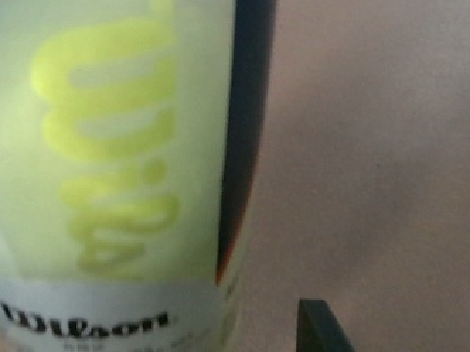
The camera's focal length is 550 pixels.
**Work out how the tool tip must move in its own frame to touch the tennis ball located at (x=96, y=133). Use a full sentence.**
From the current fingertip position, the tennis ball located at (x=96, y=133) is reached by moving 0 millimeters to the left, 68 millimeters up and 80 millimeters back.

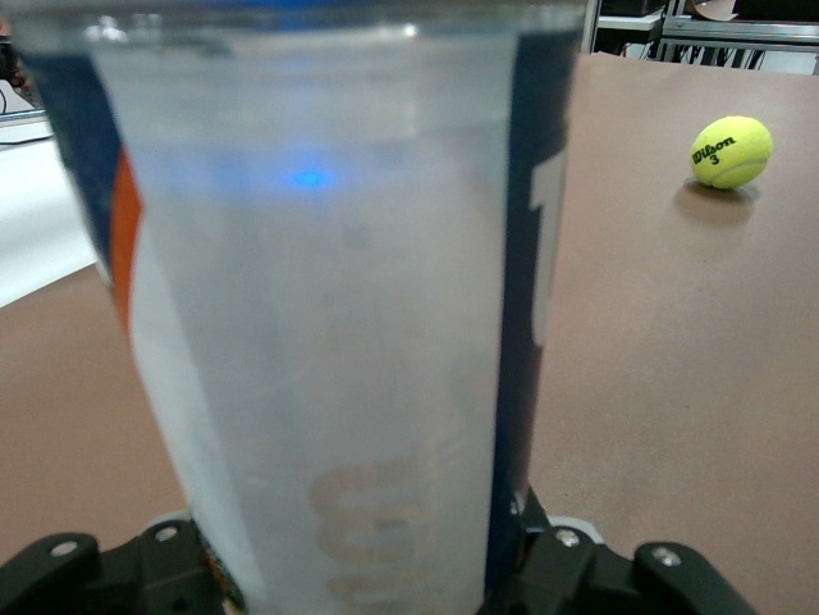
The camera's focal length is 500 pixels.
**Work out how the tool tip must move in its own frame to touch the tube located at (x=333, y=322). Use a full sentence.**
From the current fingertip position, the tube located at (x=333, y=322) is reached by moving 1 millimeter to the left, 69 millimeters up and 87 millimeters back.

